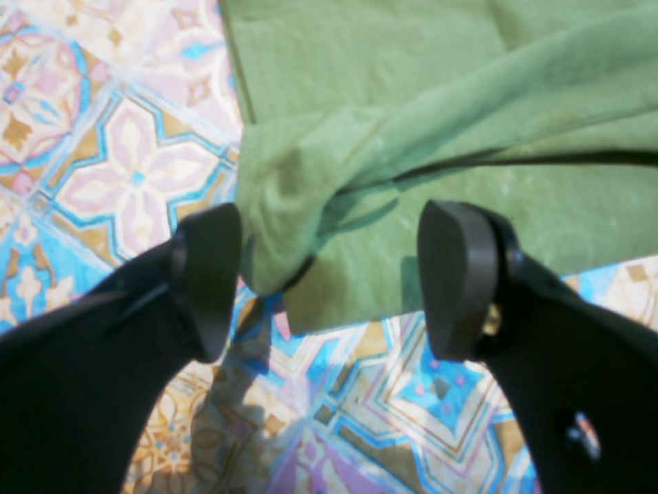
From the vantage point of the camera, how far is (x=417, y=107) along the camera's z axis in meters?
0.145

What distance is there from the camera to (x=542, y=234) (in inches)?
6.35

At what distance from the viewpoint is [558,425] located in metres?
0.069

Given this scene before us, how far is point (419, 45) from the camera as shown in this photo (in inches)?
7.56

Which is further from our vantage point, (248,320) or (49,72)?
(49,72)

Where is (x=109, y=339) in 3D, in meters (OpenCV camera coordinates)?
(-0.041, 0.017, 0.071)

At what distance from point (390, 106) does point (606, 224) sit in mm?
114

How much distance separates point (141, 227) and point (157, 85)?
0.255ft

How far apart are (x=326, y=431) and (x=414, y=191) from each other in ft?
0.376

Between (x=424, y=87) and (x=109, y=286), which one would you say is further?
(x=424, y=87)

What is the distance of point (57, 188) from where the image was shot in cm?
19.8

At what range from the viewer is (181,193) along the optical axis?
0.624 ft

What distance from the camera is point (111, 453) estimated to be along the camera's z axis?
2.84 inches

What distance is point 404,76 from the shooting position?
190 mm

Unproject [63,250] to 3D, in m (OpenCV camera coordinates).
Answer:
(-0.133, 0.002, 0.191)

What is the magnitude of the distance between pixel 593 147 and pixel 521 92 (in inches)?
1.65

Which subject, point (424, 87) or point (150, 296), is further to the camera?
point (424, 87)
